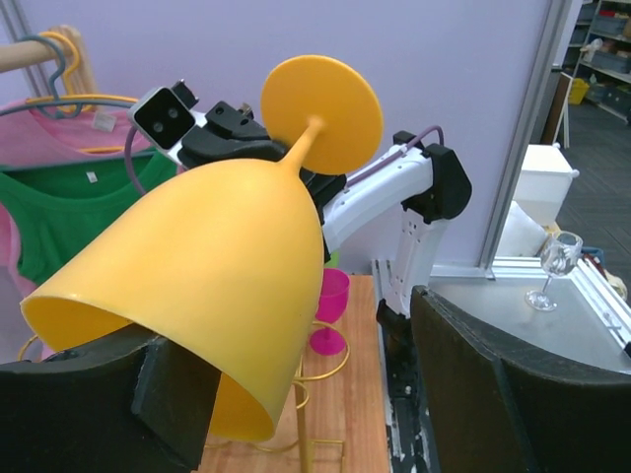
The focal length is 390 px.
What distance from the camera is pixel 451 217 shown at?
0.558 meters

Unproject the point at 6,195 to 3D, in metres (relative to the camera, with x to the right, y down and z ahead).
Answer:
(-0.495, -0.070, 0.597)

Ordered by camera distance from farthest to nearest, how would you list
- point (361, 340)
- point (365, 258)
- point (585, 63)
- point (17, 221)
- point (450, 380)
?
point (585, 63), point (365, 258), point (361, 340), point (17, 221), point (450, 380)

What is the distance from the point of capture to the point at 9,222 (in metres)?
0.645

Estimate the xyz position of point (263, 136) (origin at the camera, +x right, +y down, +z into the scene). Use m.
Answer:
(-0.040, -0.071, 0.266)

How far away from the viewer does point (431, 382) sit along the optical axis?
119mm

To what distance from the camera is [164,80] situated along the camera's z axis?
0.787 metres

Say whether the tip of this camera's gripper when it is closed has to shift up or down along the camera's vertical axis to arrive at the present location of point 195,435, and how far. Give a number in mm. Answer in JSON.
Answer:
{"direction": "down", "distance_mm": 38}

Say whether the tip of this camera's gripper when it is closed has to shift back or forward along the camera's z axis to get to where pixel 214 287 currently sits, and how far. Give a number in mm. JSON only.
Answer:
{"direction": "back", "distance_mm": 43}

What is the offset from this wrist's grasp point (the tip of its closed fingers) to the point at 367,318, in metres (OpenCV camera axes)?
(0.104, 0.159, 0.721)

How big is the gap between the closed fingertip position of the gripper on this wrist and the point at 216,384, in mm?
50

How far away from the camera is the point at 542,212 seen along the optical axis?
2036mm

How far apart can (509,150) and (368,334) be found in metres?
0.509

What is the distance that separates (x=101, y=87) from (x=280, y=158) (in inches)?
29.96

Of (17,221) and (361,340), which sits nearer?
(17,221)

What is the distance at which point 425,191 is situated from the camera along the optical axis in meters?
0.541

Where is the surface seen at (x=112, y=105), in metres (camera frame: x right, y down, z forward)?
(-0.337, -0.217, 0.616)

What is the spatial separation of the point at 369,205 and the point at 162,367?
408 mm

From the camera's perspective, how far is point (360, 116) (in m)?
0.209

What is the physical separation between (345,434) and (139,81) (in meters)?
0.793

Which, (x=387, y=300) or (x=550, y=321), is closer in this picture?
(x=387, y=300)

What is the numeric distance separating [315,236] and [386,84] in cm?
70.9

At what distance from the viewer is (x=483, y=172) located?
0.878 m

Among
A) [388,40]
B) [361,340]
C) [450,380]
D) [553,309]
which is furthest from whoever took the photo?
[553,309]

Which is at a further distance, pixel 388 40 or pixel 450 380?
pixel 388 40

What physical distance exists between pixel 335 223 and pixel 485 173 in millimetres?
570

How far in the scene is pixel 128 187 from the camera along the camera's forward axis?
63.8cm
